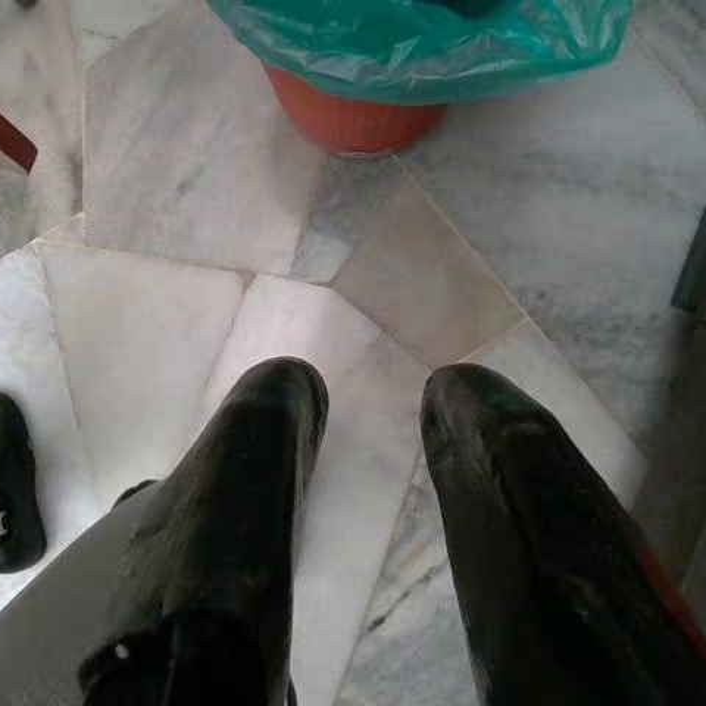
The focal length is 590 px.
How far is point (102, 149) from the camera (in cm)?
63.4
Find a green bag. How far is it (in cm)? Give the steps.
Position in the image: (416, 38)
Edge pixels: (253, 52), (617, 52)
Size in pixels = 617 − 253 = 364 px
Physical size ≈ 22.6 cm
Distance from the camera = focal length × physical size / size in pixels = 590 × 22.6 / 364 = 36.6 cm
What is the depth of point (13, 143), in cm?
36.4
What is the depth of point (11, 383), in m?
0.63
